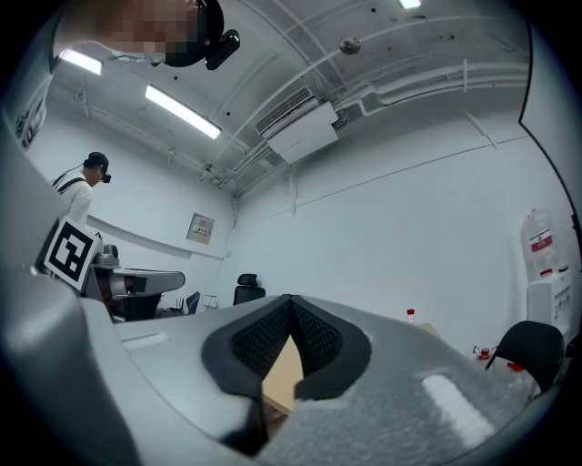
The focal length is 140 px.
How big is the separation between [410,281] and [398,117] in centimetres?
191.4

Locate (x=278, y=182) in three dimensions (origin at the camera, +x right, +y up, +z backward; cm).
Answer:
(-23.9, 80.6, -229.4)

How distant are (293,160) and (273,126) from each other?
560 millimetres

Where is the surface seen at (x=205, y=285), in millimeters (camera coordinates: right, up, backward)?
(-1611, -1047, -2205)

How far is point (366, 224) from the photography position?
3.852ft

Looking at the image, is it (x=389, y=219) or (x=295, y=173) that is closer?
(x=389, y=219)

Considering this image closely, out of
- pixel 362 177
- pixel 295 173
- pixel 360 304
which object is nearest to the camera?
pixel 360 304

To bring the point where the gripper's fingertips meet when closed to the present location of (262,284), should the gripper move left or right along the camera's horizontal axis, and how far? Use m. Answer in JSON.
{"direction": "left", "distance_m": 0.402}

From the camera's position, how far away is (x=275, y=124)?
4.681ft

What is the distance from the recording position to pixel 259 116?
64.22 inches

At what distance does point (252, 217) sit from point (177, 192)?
1.51 metres

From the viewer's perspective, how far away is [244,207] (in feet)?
9.23

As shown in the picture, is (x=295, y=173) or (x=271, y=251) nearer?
(x=271, y=251)

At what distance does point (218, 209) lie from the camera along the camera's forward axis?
2661 millimetres

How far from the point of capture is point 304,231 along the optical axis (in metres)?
1.61

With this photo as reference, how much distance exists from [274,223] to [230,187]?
157.5cm

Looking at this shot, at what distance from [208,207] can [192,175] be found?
29.48 inches

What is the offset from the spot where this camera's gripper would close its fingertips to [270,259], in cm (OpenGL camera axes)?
(-29.0, -36.1, -170.4)

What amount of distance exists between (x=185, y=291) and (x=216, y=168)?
237.2 cm

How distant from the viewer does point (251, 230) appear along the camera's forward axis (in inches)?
92.11

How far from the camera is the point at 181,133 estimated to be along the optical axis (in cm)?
162.0

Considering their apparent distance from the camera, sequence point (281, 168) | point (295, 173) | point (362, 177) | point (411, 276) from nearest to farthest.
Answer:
point (411, 276) → point (362, 177) → point (295, 173) → point (281, 168)

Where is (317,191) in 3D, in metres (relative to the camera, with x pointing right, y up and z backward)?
(0.319, 0.475, -1.687)

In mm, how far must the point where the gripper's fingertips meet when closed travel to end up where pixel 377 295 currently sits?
1172

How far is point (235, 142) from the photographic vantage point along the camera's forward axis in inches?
75.08

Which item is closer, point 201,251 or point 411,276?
point 411,276

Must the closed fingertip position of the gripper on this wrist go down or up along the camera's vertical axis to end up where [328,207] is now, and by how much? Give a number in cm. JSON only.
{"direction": "up", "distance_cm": 29.1}
